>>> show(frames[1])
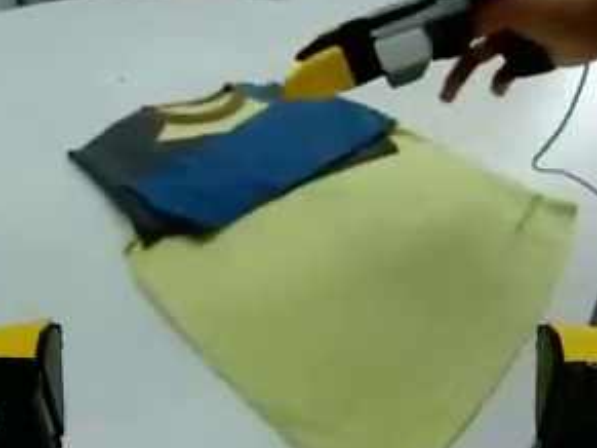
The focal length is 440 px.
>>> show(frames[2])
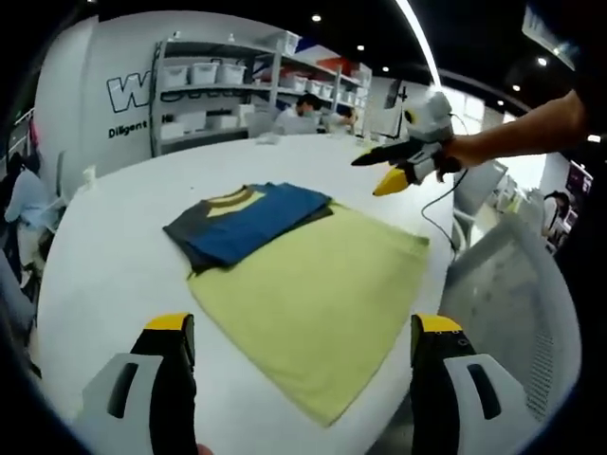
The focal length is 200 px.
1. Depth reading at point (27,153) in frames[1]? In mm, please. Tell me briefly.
377 mm.
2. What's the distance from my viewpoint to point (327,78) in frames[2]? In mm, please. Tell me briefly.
Around 3278 mm.
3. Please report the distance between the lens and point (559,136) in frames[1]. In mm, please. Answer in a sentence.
Point (559,136) in frames[1] sits about 564 mm away.
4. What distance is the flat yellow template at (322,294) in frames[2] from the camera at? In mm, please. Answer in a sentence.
It's 245 mm away.
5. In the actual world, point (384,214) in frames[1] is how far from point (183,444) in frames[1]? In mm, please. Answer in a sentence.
My estimate is 253 mm.
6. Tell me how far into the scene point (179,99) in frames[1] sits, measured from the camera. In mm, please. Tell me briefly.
Roughly 506 mm.
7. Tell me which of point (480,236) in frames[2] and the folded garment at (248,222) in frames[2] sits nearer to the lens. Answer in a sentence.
That would be the folded garment at (248,222) in frames[2].
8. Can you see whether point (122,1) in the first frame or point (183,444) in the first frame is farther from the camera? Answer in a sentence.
Point (122,1) in the first frame is more distant.
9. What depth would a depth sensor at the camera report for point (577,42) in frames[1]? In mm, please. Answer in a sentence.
It's about 230 mm away.
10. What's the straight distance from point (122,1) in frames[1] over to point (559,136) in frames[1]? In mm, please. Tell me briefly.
Estimated: 968 mm.
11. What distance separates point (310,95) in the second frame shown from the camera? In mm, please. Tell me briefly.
Roughly 1722 mm.
